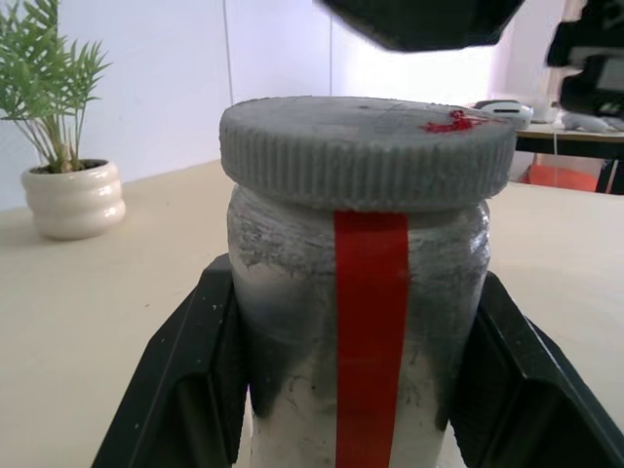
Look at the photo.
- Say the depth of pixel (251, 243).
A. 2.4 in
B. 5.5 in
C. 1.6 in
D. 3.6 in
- A. 2.4 in
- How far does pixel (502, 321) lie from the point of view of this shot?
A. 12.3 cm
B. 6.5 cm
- B. 6.5 cm
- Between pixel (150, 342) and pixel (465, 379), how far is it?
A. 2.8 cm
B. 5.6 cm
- B. 5.6 cm
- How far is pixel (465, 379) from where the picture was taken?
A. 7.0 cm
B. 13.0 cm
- A. 7.0 cm
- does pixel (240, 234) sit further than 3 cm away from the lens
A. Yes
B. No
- A. Yes
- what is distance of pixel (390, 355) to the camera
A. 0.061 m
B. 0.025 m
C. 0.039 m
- A. 0.061 m
